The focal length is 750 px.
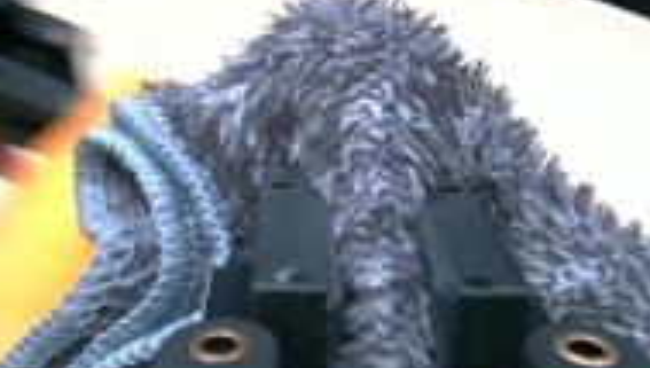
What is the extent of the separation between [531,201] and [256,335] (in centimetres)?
4.7

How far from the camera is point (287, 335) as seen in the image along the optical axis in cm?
7.4

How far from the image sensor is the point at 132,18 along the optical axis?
50.7 centimetres

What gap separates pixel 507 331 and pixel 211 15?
0.47 meters

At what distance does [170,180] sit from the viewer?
0.10 meters

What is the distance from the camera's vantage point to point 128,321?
0.09 meters

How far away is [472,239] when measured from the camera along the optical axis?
8.2 cm

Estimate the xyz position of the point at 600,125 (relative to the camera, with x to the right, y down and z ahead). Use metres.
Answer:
(0.150, -0.032, 0.416)

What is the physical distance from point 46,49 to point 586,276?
0.475 ft

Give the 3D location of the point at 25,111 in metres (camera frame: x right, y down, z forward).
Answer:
(-0.072, -0.017, 0.177)

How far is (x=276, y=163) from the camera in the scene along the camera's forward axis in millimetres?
103

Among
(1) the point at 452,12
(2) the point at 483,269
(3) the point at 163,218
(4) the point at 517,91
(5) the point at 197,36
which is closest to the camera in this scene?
(2) the point at 483,269

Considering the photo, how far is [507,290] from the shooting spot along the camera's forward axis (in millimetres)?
73

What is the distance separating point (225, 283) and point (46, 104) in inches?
4.47

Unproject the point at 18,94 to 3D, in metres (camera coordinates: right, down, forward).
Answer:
(-0.073, -0.021, 0.174)

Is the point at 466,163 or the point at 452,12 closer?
the point at 466,163

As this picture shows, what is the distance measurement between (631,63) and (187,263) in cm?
44.8

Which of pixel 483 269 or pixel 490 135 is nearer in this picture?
pixel 483 269

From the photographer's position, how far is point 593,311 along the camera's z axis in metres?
0.10

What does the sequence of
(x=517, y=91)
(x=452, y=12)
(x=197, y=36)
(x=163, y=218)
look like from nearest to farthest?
(x=163, y=218)
(x=517, y=91)
(x=197, y=36)
(x=452, y=12)

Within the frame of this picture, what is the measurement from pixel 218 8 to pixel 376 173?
45.7 cm

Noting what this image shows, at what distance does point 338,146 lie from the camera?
3.89 inches

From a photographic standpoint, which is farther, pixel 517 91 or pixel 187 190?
pixel 517 91
